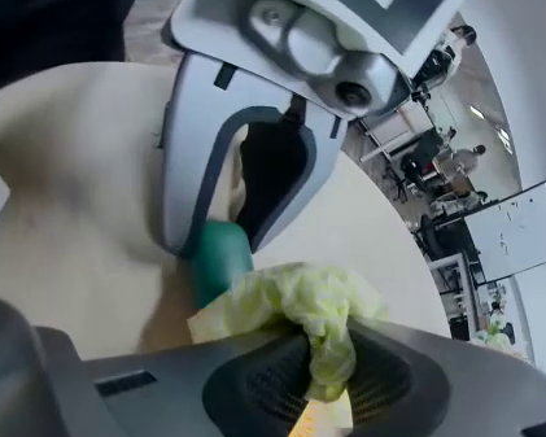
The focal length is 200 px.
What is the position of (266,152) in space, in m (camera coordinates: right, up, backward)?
(-0.006, 0.047, -0.138)

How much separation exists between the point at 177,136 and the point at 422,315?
1.501ft

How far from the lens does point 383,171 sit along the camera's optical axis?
8.902 ft

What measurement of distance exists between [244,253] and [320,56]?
0.358 ft

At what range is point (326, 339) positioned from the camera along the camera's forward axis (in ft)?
0.27

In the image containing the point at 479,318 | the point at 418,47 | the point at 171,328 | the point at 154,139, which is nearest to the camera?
the point at 418,47

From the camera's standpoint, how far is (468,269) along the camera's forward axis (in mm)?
992

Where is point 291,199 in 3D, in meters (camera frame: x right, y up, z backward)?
(0.011, 0.013, -0.128)

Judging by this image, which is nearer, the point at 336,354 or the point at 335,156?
the point at 336,354

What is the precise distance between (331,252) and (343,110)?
15.8cm

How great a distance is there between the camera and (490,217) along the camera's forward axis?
969 millimetres

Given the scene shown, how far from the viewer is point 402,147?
107.73 inches

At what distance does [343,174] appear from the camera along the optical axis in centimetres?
30.7

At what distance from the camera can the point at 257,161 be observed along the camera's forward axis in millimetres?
145

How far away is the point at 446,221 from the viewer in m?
1.31

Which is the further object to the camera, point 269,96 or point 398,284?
point 398,284

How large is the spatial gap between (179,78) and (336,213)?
22.6 cm

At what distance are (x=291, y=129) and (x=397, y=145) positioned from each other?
3.58 meters

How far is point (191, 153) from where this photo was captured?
0.280 ft

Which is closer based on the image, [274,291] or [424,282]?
[274,291]

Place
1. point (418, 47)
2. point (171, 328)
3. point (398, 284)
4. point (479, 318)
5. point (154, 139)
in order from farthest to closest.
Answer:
point (479, 318), point (398, 284), point (154, 139), point (171, 328), point (418, 47)

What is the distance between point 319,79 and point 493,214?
1.94 m

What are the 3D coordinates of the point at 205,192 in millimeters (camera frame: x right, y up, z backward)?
(-33, 12, -98)
